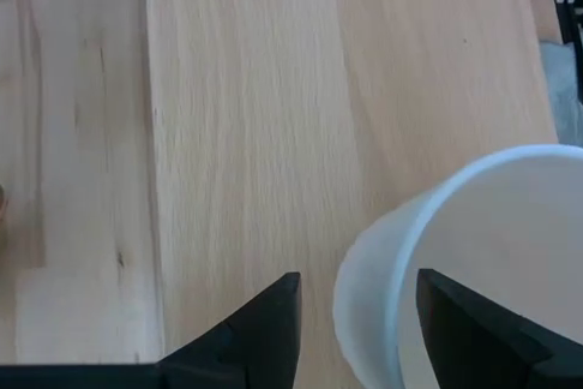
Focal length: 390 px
Prompt: How far must the end effector travel sideways and vertically to aim directly at the white mug?
[A] 7.3 cm right and 0.6 cm up
[B] 7.3 cm left and 0.6 cm up
Response: A

Prompt: How far forward of the tool tip is the white mug, along the tool axis?
[A] 13.5 cm
[B] 3.1 cm
[C] 5.1 cm
[D] 8.3 cm
Response: B

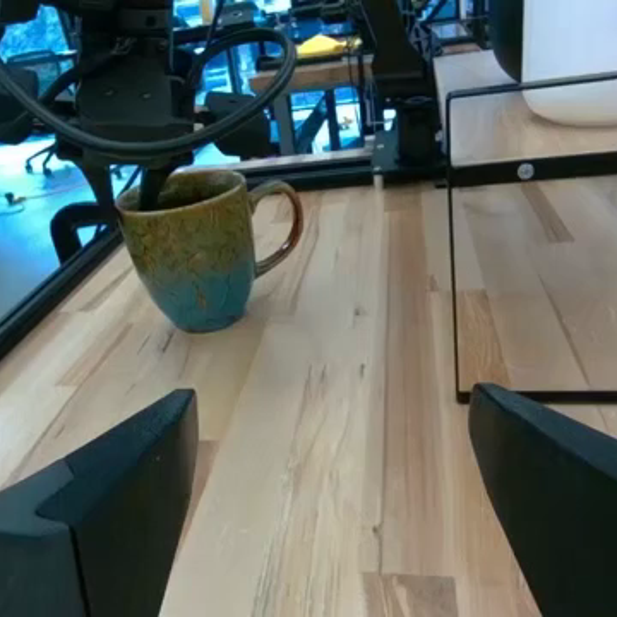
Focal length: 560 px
Prompt: How far must the end effector travel sideways and vertically to aim directly at the white mug?
[A] 14.4 cm right and 9.2 cm down
[B] 14.4 cm left and 9.2 cm up
[C] 14.4 cm left and 9.2 cm down
[D] 14.4 cm right and 9.2 cm up
Response: D

Prompt: How far forward of the tool tip is the white mug, along the tool axis?
[A] 45.1 cm
[B] 96.6 cm
[C] 207.0 cm
[D] 21.0 cm
Response: D

